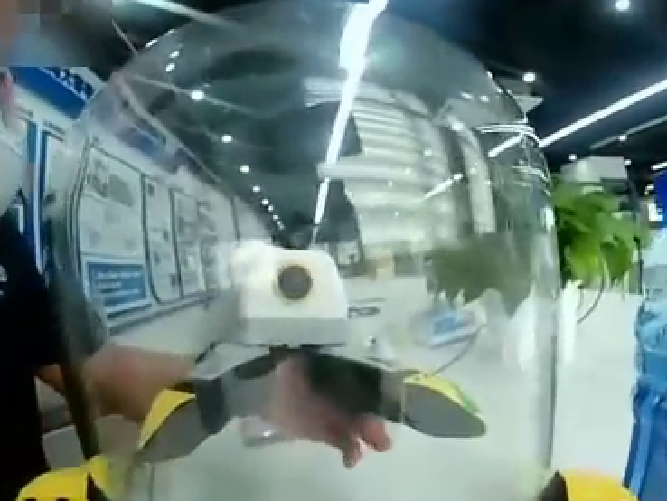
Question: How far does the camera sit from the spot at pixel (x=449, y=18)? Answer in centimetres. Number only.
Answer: 256.6

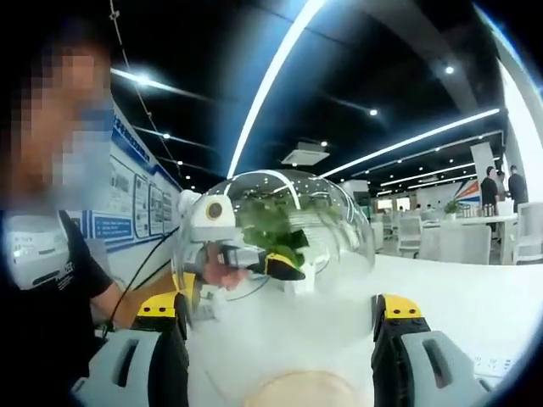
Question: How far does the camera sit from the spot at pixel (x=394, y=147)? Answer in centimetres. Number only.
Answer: 335.0

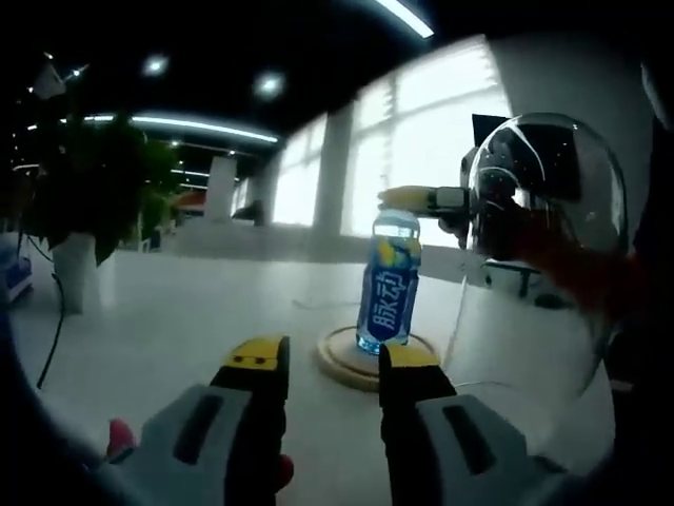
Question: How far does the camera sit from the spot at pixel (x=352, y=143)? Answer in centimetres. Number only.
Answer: 240.2

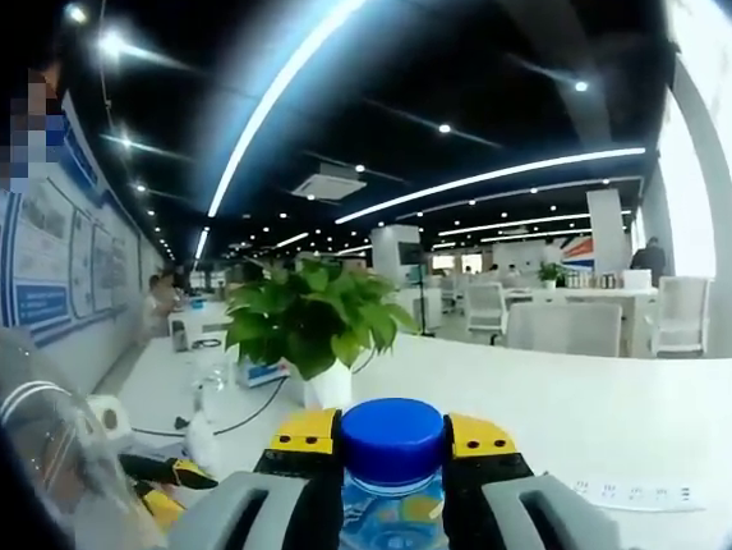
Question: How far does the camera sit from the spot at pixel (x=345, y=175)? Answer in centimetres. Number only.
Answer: 374.1

